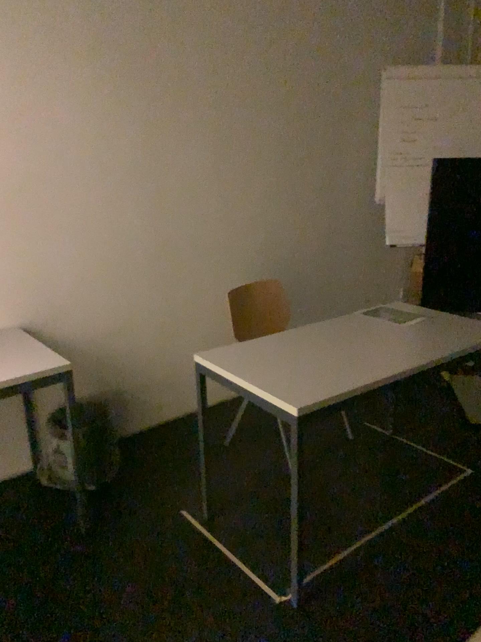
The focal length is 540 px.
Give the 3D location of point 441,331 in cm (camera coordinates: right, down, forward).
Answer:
(84, 7, 222)

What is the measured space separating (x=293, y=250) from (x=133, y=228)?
1149 mm

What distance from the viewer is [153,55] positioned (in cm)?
257

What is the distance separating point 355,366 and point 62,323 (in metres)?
1.44

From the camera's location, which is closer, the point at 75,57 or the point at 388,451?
the point at 75,57

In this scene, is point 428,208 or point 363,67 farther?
point 363,67

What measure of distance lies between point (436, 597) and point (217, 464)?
1141mm

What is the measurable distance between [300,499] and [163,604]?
764mm

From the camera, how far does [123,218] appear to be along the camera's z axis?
2641 mm

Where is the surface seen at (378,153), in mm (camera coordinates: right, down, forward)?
(891, -1032, 3443)

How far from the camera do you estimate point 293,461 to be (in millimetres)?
1927

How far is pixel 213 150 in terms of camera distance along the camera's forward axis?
9.51 ft

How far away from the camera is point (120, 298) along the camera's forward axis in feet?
8.96

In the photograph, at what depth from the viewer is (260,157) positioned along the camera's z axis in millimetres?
3117

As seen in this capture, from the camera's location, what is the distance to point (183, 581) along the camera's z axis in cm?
190

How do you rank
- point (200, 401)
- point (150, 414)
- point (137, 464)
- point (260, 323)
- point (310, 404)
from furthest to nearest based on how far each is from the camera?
1. point (150, 414)
2. point (260, 323)
3. point (137, 464)
4. point (200, 401)
5. point (310, 404)

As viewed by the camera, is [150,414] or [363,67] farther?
[363,67]

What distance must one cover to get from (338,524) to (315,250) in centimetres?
188

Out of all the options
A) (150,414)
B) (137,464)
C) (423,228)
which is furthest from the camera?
(423,228)

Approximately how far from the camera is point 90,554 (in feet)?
6.68

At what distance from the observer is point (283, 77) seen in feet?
10.2

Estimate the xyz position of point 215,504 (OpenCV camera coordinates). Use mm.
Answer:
(-103, 816, 2305)

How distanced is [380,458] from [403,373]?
90 cm
